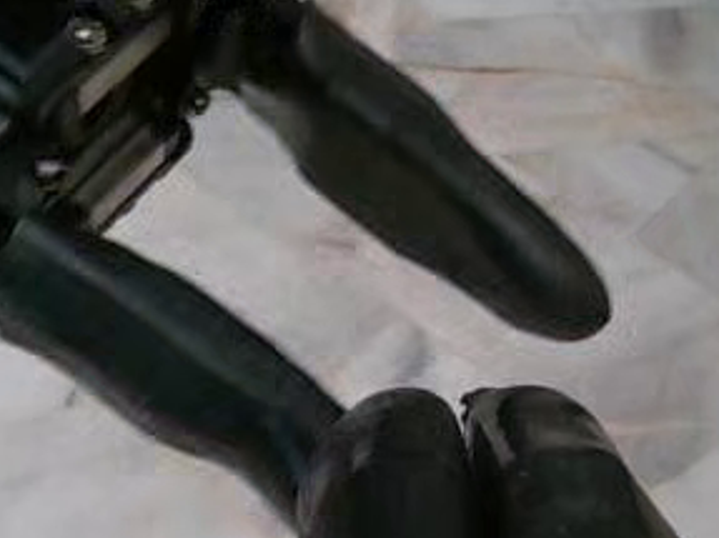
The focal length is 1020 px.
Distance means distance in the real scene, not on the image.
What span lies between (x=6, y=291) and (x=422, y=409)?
0.08 meters

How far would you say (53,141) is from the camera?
0.15 meters

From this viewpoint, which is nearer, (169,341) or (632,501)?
(632,501)

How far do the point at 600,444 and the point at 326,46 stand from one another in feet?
0.35

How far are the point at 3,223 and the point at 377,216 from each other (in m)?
0.06

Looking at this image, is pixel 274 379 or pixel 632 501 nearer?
pixel 632 501

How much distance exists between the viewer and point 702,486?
105.3 cm

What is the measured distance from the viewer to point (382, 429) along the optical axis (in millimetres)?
78

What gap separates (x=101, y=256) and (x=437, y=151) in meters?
0.06

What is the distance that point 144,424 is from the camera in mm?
134

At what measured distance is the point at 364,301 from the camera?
47.28 inches

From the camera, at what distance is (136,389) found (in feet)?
0.44

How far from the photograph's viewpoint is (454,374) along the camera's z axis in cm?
113.4

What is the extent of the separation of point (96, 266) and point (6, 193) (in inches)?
0.67

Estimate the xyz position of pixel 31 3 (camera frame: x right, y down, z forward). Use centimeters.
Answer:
(-4.4, -3.5, 14.4)

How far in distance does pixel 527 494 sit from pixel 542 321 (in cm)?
8.8

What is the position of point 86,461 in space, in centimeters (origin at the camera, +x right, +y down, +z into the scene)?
(-27.3, 19.4, 101.4)

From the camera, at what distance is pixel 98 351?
136 mm

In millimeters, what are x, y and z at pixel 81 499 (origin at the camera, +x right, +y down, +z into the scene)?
(-272, 227, 987)

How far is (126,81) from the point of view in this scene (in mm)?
157
